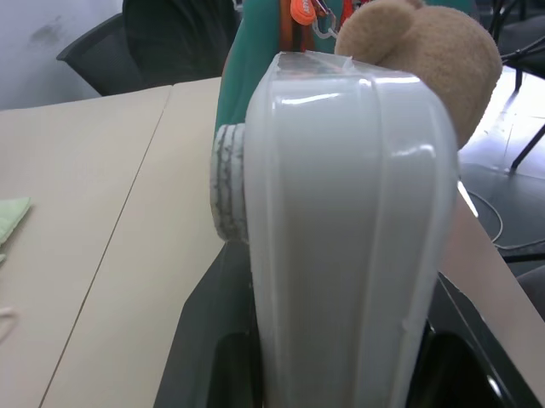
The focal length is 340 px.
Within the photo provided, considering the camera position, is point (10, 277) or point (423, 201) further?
point (10, 277)

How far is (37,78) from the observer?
0.875m

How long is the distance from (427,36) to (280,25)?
88mm

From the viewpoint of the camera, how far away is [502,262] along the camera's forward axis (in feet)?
1.026

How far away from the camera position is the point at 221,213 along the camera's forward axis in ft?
0.211

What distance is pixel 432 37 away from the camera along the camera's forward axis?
12.7 cm

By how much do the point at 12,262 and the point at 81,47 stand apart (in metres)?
0.653

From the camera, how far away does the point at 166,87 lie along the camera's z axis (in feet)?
2.485

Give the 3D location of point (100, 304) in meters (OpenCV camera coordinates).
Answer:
(-0.183, 0.106, 0.351)

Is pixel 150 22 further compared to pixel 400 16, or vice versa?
pixel 150 22

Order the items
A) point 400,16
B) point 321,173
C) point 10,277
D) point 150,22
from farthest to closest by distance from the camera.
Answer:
point 150,22
point 10,277
point 400,16
point 321,173

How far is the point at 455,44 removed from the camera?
0.413 ft

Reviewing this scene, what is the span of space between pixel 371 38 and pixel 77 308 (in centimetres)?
37.4

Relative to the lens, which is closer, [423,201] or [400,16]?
[423,201]

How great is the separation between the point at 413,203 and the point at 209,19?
3.040 ft

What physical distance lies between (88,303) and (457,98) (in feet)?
1.245

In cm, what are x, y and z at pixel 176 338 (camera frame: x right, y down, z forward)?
(-1.8, 2.4, 6.1)

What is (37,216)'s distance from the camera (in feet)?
1.525

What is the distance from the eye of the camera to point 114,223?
1.422 ft

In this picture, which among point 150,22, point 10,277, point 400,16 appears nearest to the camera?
point 400,16

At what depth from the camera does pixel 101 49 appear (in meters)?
0.863

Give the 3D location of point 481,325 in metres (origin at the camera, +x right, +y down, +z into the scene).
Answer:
(0.043, 0.025, 0.068)
